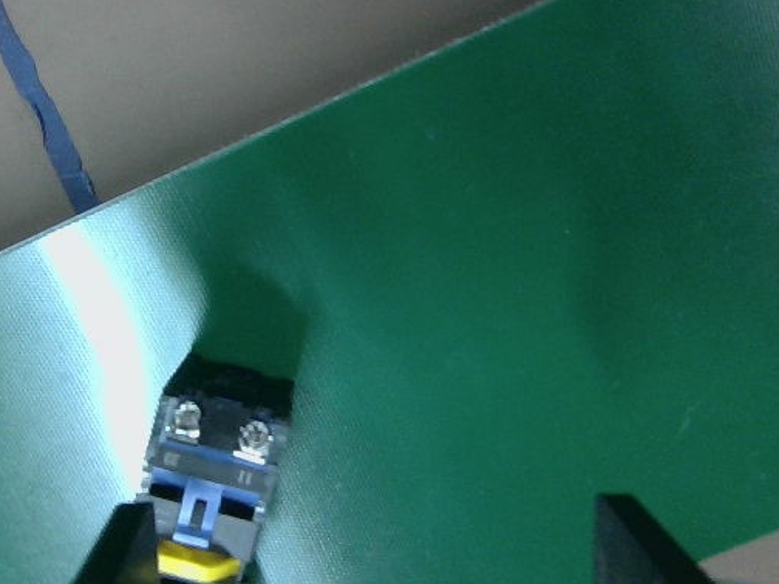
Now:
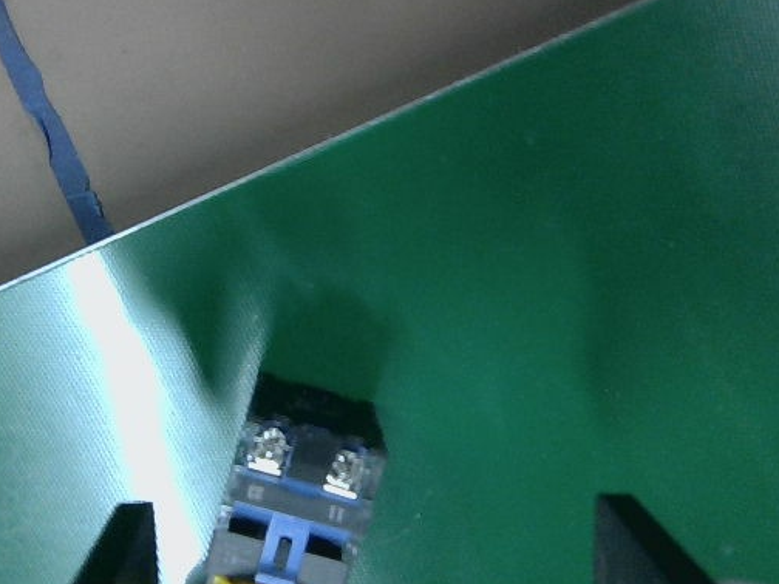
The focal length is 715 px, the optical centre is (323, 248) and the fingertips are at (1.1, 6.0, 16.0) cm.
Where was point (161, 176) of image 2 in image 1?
[149, 157]
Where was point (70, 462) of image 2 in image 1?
[18, 437]
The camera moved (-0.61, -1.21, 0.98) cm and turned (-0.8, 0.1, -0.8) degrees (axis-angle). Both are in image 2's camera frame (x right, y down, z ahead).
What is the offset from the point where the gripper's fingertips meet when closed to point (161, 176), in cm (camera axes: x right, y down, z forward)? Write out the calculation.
Same point in image 1: (149, 157)
Lens distortion: small
With the camera's turn undone = (149, 157) rotated by (0.8, -0.1, 0.8) degrees = (149, 144)
Disparity in y = 144 - 176 = -32 px
Pixels from centre = 144 - 248 = -104 px
Depth = (focal length * move down - pixels from centre * move ahead) / disparity = (715 * (-1.21) - (-104) * 0.98) / (-32) = (-865.15 - (-101.92)) / (-32) = -763.23 / (-32) = 23.9 cm
Right of the camera = (x - centre x) * depth / focal length = (161 - 323) * 23.9 / 715 = -5.4 cm
Down from the camera = (y - centre y) * depth / focal length = (176 - 248) * 23.9 / 715 = -2.4 cm
From the fingertips = (right, down, depth) - fingertips = (-5.4, -2.4, 23.9) - (1.1, 6.0, 16.0) = (-6.5, -8.4, 7.9) cm
Would closing now pinch that exact spot? no
